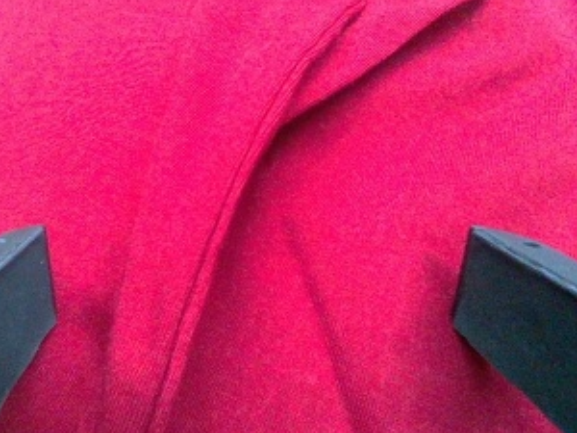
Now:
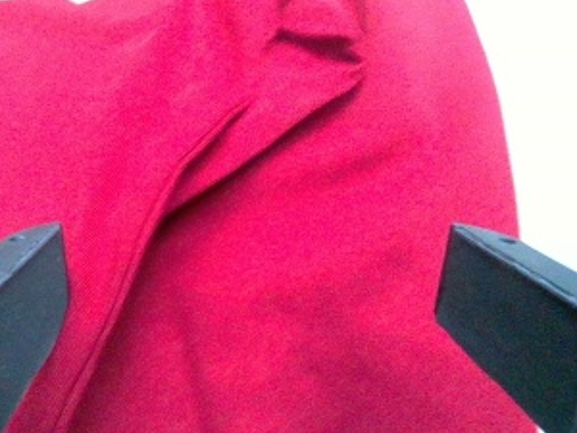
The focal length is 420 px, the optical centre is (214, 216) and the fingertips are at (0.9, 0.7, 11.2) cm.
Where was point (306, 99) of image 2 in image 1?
[427, 2]
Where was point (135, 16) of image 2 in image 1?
out of view
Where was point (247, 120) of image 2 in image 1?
[361, 25]
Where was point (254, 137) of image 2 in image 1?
[370, 45]
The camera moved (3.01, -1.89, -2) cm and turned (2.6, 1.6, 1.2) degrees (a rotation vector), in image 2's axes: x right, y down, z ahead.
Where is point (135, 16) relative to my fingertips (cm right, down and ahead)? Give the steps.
In image 1: out of view, so can't triangulate
Depth by eye ≈ 18.3 cm
Right of the camera = (x - centre x) × depth / focal length = (135 - 214) × 18.3 / 420 = -3.4 cm
Down from the camera = (y - centre y) × depth / focal length = (16 - 216) × 18.3 / 420 = -8.7 cm
From the fingertips = (right, down, depth) - fingertips = (-3.4, -8.7, 18.3) - (0.9, 0.7, 11.2) = (-4.3, -9.4, 7.1) cm
Between the fingers? no
